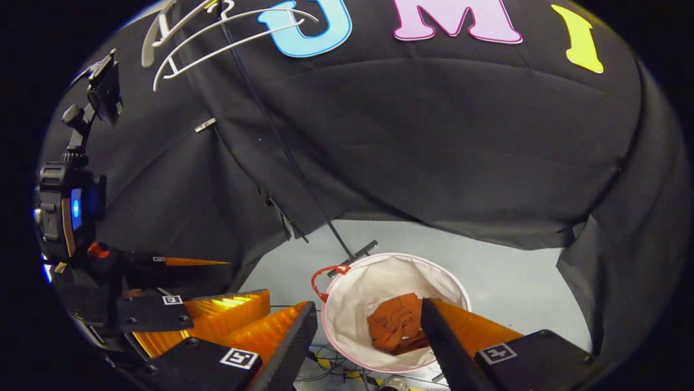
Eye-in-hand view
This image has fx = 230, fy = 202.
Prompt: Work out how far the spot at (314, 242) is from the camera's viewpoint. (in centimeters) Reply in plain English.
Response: Along the camera's viewing axis, the spot at (314, 242) is 124.6 centimeters out.

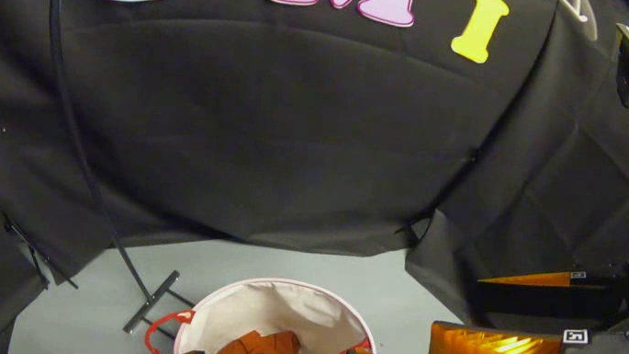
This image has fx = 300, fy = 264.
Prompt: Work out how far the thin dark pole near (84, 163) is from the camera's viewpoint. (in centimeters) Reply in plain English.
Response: Along the camera's viewing axis, the thin dark pole near (84, 163) is 43.3 centimeters out.

